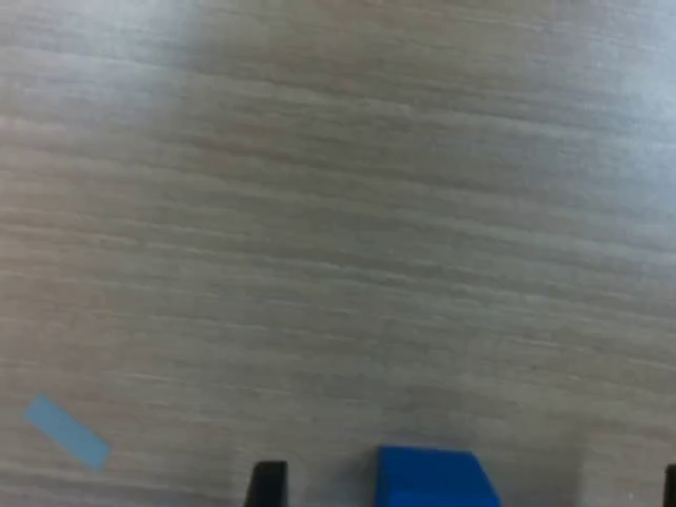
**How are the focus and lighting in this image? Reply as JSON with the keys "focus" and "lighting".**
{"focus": "slightly soft", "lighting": "moderate, with glare in the upper corners"}

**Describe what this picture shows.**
A wood-grain surface is seen from above, with a blue block at the bottom edge, a light blue strip at the lower left, and dark gripper tips at the bottom and right edges.

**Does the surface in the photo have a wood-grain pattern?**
Yes, the surface has a streaky wood-grain pattern.

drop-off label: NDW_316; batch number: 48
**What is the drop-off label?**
The drop-off label is NDW_316.

**How far back from the lens is the point at <522, 180>, in mm?**
162

**So is the cube at pixel <435, 476> further from the camera than 300mm, would you say? Yes or no?**
no

